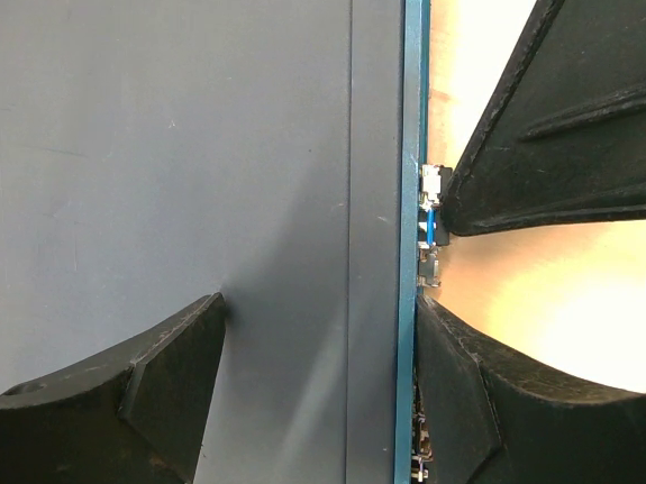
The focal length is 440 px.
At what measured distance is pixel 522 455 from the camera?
0.197 ft

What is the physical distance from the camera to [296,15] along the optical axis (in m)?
0.138

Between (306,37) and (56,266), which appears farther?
(56,266)

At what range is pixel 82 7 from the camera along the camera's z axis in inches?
6.39

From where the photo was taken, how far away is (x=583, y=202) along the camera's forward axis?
9.7 centimetres

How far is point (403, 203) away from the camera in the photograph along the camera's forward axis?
130 mm

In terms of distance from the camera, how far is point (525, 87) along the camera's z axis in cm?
9.8

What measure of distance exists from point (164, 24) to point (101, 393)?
129 mm

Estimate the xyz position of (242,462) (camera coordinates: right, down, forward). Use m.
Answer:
(-0.028, 0.076, 0.150)

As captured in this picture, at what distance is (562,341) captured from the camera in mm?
154

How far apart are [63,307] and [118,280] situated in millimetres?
29

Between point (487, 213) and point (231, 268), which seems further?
point (231, 268)

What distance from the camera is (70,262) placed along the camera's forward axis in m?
0.168

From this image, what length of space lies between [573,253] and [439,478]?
0.092 metres

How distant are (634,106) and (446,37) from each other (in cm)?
9.5

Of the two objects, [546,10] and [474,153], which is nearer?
[546,10]

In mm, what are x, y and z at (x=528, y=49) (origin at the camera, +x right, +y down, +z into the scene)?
(44, -41, 94)

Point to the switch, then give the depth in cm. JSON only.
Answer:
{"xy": [430, 226], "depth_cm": 13.2}
